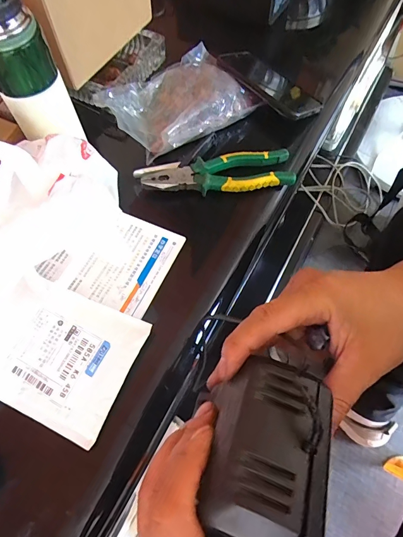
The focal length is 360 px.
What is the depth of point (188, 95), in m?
0.477
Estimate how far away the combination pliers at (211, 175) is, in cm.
46.2
